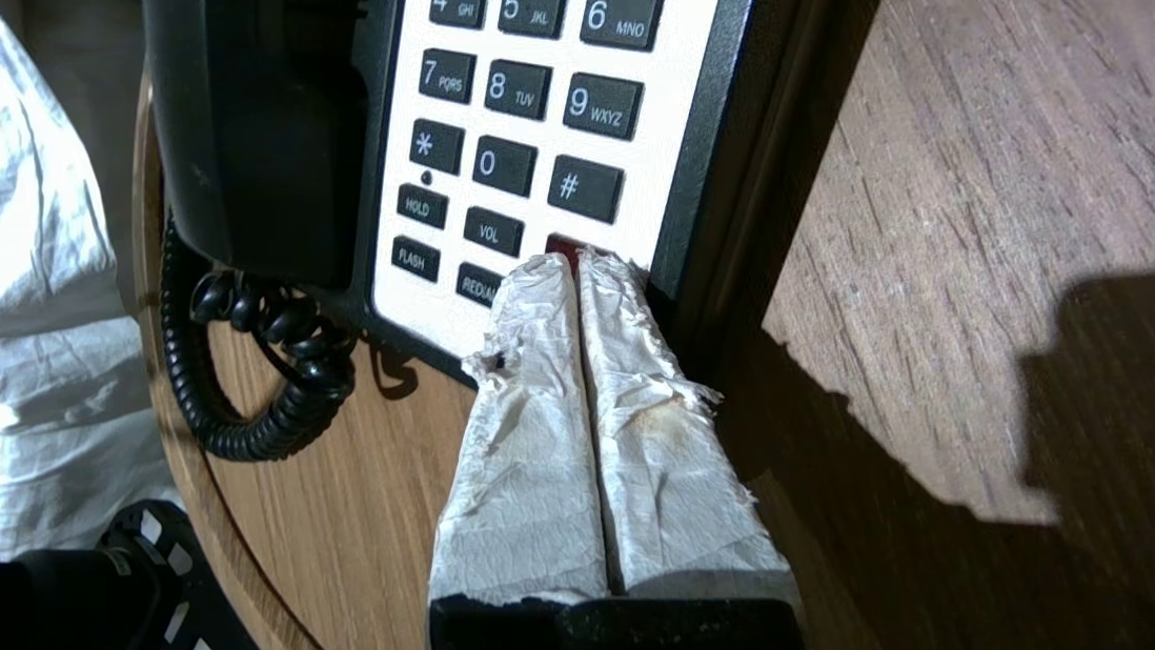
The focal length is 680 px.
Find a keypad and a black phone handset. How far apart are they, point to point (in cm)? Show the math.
Keypad: at (518, 80), depth ≈ 12.9 cm
Black phone handset: at (256, 83), depth ≈ 14.5 cm
Offset in the image plane ≈ 5.7 cm
Depth offset = 14.5 - 12.9 = 1.6 cm
Straight-line distance = √(offset in the image plane² + depth offset²) = √(5.7² + 1.6²) = 5.9 cm
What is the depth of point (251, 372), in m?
0.262
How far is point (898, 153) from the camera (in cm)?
12.4
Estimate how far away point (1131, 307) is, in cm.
10.5
